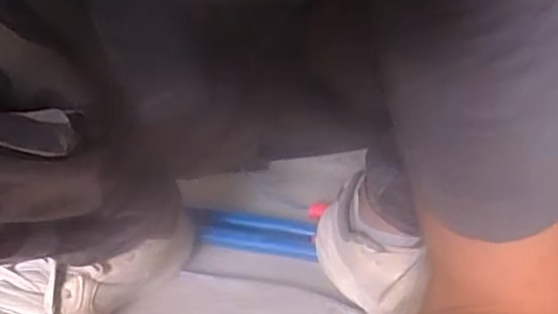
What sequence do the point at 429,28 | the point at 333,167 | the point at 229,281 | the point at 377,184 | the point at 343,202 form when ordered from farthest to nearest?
the point at 333,167
the point at 229,281
the point at 343,202
the point at 377,184
the point at 429,28

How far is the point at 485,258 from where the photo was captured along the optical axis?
26.3cm

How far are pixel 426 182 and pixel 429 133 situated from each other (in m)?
0.022

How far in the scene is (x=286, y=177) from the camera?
2.946 ft

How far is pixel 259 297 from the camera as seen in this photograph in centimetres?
60.1

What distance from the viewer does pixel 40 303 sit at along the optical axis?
0.457m

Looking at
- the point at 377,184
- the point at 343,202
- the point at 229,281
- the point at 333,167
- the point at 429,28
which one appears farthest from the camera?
the point at 333,167

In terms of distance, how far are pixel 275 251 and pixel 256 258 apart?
0.85 inches

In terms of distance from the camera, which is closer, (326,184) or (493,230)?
(493,230)

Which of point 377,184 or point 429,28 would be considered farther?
point 377,184

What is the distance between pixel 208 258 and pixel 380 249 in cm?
23.6

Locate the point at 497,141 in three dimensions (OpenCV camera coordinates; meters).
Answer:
(0.084, -0.006, 0.234)

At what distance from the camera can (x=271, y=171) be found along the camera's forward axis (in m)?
0.897

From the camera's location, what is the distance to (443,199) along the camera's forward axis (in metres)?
0.253

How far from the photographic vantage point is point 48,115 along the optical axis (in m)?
0.241

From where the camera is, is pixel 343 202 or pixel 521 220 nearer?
pixel 521 220

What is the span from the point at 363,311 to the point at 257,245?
14.8cm

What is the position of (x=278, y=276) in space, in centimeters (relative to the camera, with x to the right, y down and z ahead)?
(-0.1, 12.3, 63.2)

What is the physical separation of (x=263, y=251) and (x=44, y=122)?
43.5 cm

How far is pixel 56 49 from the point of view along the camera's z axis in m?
0.250

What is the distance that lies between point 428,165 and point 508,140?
3.2cm

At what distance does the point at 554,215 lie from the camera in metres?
0.248

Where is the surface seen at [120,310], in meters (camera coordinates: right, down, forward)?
(-0.142, 0.138, 0.553)
